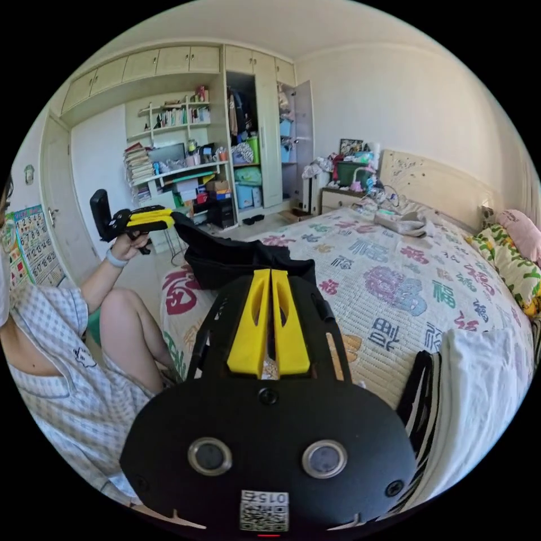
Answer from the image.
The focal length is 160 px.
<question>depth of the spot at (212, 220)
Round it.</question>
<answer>Roughly 222 cm.</answer>
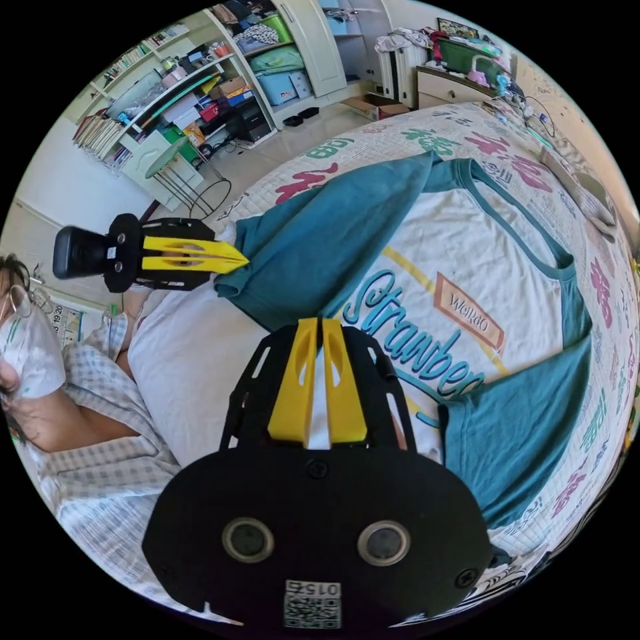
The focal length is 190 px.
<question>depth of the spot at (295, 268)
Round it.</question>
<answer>Roughly 20 cm.</answer>
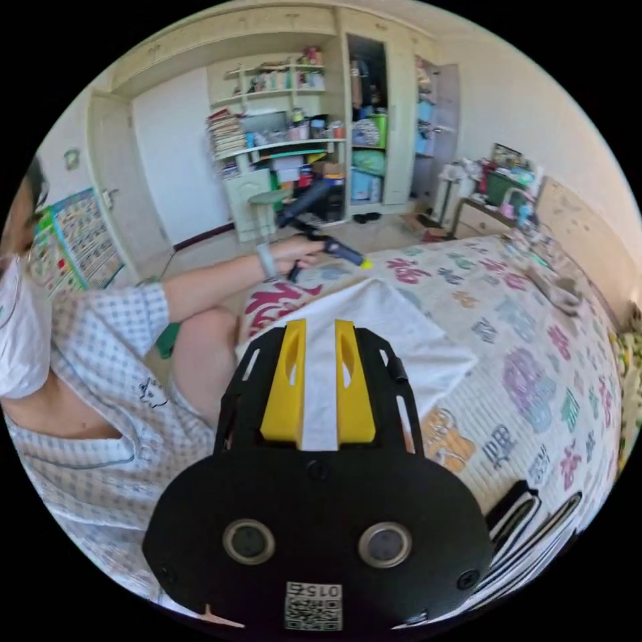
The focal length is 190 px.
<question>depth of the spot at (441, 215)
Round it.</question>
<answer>Roughly 154 cm.</answer>
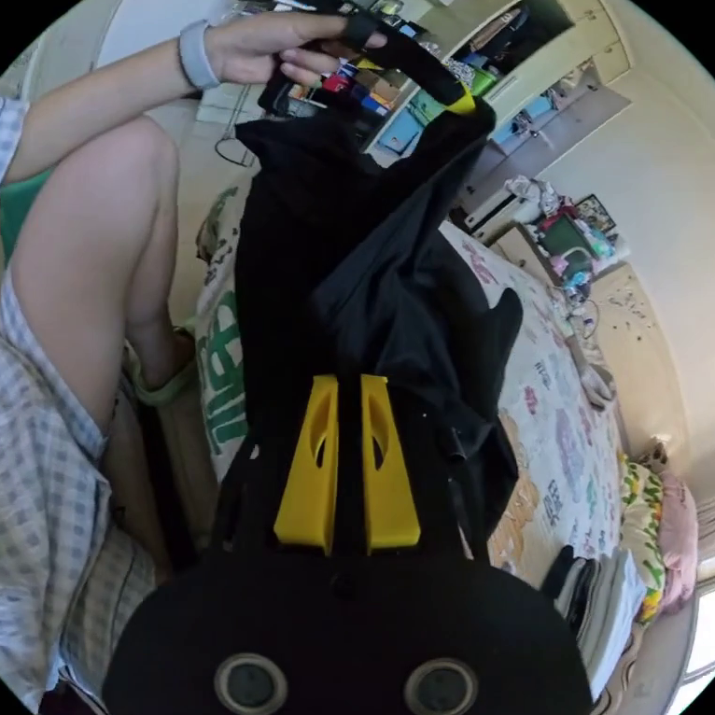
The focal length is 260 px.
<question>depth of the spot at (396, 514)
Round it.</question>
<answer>Roughly 6 cm.</answer>
